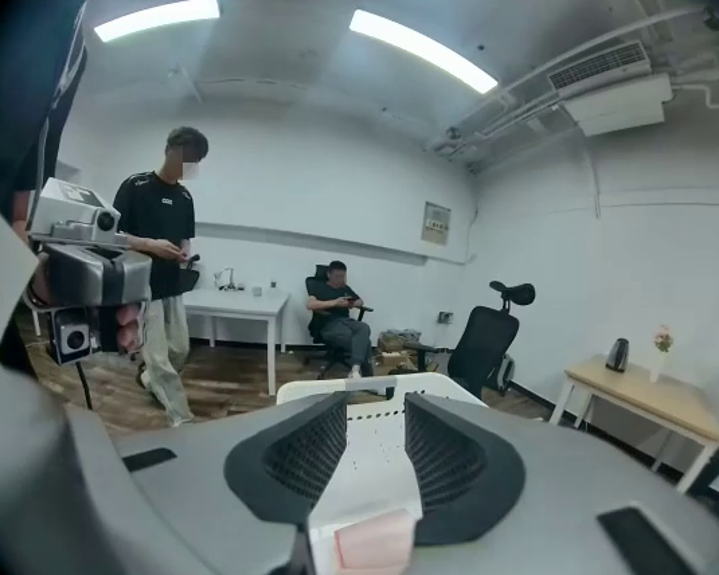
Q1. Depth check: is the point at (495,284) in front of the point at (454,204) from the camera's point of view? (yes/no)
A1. Yes.

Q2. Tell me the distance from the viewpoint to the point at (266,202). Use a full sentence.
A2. From where the picture was taken, the point at (266,202) is about 2.22 meters away.

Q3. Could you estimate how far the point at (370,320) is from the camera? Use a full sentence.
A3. Looking through the camera, the point at (370,320) is about 2.80 meters away.

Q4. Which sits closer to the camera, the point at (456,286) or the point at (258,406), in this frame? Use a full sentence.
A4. Between the point at (456,286) and the point at (258,406), the one that comes first in depth is the point at (258,406).

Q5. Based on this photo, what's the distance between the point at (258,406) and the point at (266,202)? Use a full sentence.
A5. The distance separating the point at (258,406) and the point at (266,202) is roughly 2.13 meters.

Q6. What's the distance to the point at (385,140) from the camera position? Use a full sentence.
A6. In this image, the depth of the point at (385,140) is roughly 2.46 meters.

